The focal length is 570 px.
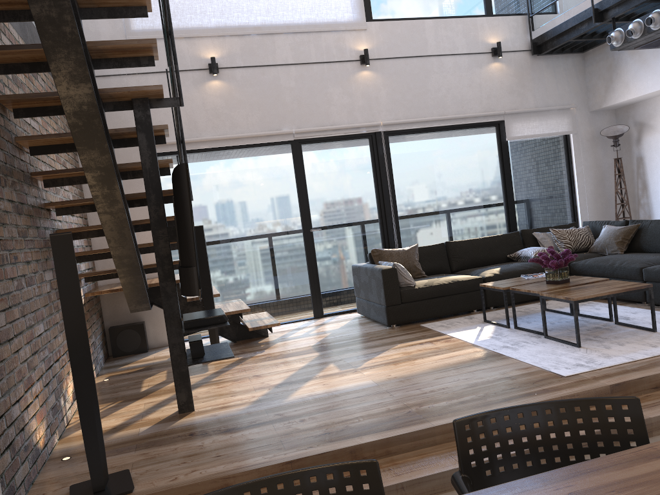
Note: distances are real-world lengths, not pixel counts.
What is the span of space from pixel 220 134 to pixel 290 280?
179 centimetres

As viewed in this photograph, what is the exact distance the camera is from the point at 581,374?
11.2 feet

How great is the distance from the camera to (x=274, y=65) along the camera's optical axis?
20.7 ft

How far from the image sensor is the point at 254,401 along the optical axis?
3722 mm

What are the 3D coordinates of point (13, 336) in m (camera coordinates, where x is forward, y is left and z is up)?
(2.87, 1.59, -0.40)

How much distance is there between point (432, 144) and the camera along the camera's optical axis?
22.7ft

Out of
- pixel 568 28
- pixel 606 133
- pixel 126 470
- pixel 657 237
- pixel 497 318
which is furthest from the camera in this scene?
pixel 606 133

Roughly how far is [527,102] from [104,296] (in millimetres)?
5475

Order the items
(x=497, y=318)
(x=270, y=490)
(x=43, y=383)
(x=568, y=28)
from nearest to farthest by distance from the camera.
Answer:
(x=270, y=490)
(x=43, y=383)
(x=497, y=318)
(x=568, y=28)

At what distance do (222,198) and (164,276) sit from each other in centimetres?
277

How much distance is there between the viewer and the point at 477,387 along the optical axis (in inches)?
134

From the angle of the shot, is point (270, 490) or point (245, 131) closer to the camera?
point (270, 490)

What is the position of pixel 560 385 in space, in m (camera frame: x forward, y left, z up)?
(3.26, -1.31, -0.74)

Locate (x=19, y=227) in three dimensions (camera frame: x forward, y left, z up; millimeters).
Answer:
(3258, 1773, 162)

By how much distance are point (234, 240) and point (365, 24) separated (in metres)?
2.89

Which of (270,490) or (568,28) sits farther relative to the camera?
(568,28)

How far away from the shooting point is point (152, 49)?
10.6 feet

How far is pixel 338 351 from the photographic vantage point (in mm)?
4808

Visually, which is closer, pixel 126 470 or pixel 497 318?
pixel 126 470

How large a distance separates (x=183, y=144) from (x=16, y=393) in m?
2.27

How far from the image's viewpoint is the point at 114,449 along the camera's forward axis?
317 cm

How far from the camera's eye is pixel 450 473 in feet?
8.61

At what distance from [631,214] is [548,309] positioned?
305cm
